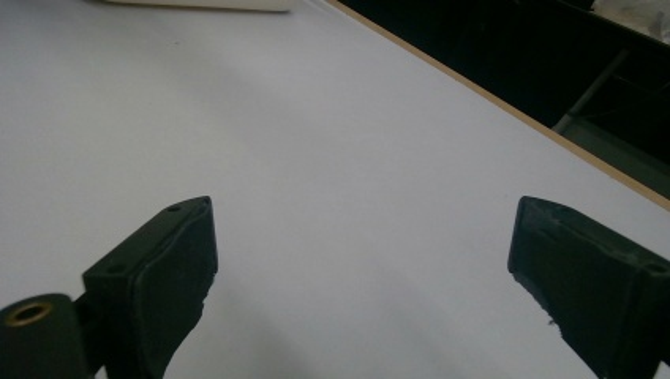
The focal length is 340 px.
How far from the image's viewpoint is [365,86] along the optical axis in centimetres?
33.7

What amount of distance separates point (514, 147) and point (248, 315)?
29.9cm

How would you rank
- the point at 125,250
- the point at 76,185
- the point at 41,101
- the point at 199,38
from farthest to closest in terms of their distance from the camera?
the point at 199,38, the point at 41,101, the point at 76,185, the point at 125,250

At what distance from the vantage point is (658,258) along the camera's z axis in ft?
0.206

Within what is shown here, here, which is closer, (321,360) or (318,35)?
(321,360)

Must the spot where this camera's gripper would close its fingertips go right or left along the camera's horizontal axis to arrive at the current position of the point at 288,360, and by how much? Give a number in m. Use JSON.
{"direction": "left", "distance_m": 0.026}

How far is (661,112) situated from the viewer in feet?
4.434

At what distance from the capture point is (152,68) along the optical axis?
0.825 feet

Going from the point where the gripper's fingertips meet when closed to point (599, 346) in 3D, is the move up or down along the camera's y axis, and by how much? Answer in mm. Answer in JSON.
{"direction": "down", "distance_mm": 25}

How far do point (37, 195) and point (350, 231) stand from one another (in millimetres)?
146

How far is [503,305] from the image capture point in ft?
0.595

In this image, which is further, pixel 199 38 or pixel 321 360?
pixel 199 38

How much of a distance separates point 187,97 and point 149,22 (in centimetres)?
12.3

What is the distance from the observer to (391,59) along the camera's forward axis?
0.418m

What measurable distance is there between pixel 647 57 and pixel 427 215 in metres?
1.018

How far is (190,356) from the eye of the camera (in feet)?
0.402

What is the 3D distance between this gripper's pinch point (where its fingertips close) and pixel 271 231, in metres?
0.075

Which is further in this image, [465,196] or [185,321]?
[465,196]

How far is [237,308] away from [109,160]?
0.107 meters

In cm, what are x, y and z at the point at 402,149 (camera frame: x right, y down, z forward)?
(5.3, -3.1, 26.9)

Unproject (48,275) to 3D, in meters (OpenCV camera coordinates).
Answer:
(-0.107, 0.032, 0.128)

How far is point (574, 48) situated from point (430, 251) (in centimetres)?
156.7

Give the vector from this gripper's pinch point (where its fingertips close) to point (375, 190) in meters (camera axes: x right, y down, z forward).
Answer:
(0.018, -0.006, 0.110)

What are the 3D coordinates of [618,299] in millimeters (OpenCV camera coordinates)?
(53, 20, 63)

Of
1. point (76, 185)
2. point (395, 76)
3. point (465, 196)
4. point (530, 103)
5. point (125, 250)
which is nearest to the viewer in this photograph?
point (125, 250)

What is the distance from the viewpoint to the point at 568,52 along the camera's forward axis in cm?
136.5

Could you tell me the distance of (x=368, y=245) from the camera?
185 mm
